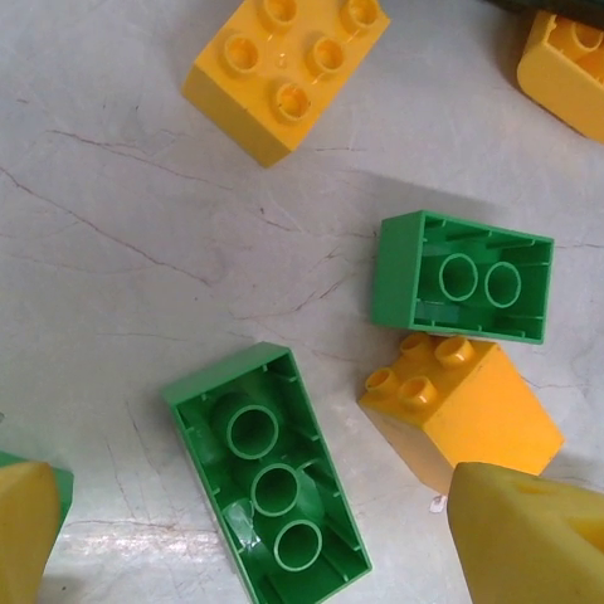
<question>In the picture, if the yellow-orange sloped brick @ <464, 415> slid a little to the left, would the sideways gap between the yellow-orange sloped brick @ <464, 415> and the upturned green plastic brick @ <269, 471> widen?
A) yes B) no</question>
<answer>B</answer>
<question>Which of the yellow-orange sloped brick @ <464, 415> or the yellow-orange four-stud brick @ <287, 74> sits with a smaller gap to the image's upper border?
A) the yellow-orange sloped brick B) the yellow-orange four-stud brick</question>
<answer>B</answer>
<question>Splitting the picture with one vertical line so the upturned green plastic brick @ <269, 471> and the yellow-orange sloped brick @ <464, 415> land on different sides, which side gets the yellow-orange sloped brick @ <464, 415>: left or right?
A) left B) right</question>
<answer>B</answer>
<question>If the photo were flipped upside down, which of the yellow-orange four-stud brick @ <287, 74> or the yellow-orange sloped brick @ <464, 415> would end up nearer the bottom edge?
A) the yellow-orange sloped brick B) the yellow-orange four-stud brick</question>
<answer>B</answer>
